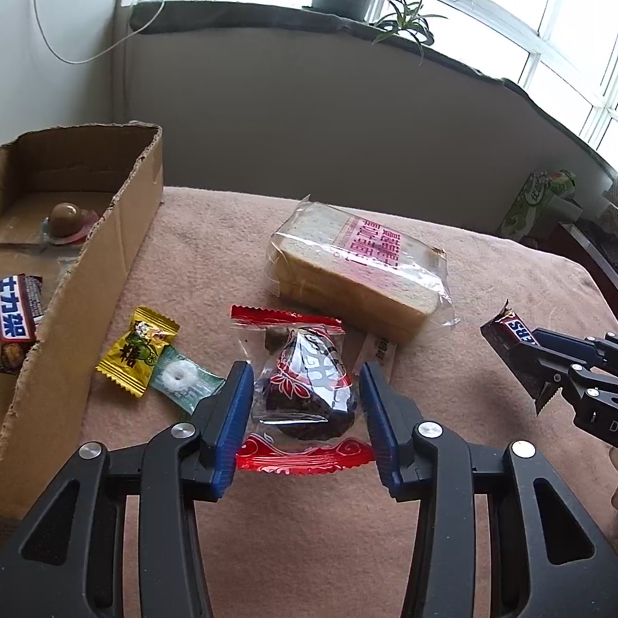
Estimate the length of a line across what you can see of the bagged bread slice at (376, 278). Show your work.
Actual size: about 11.2 cm
Opposite edges: (272, 236), (446, 307)
Apparent size = sqrt((446 - 272)^2 + (307 - 236)^2) = 188 px
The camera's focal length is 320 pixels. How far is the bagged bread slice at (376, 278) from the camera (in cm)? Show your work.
Depth = focal length * actual size / apparent size = 320 * 11.2 / 188 = 19.1 cm
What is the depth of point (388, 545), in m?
0.110
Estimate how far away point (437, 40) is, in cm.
105.9
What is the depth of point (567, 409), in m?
0.184
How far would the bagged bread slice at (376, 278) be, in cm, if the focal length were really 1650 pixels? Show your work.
Depth = focal length * actual size / apparent size = 1650 * 11.2 / 188 = 98.3 cm
